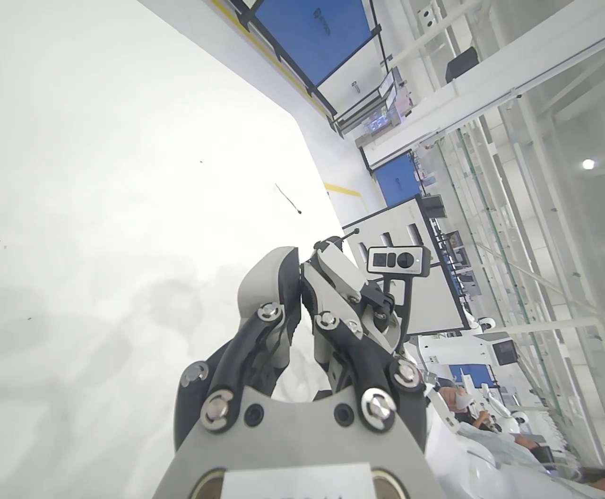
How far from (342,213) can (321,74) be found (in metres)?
1.74

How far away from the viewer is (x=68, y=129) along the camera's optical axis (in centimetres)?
17.2

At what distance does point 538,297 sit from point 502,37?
378.1 centimetres

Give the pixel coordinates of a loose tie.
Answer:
(288, 198)

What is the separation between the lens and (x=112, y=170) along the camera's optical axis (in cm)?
19.4

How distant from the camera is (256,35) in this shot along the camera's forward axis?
6.945ft

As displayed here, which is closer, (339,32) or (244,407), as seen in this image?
(244,407)

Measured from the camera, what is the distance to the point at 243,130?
1.269ft

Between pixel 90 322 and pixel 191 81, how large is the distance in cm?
34.9

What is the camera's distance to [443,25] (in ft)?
8.32

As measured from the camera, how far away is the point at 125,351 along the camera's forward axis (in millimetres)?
164

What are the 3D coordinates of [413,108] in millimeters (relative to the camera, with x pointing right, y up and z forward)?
(1630, 2158, 2965)

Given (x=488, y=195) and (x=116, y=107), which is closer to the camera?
(x=116, y=107)

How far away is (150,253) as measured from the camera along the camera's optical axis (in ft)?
0.66

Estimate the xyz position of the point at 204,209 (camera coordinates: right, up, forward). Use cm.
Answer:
(-11.4, 6.7, 26.9)

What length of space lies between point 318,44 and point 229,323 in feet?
10.24

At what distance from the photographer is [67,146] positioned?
0.17 m

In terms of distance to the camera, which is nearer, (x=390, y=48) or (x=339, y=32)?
(x=339, y=32)
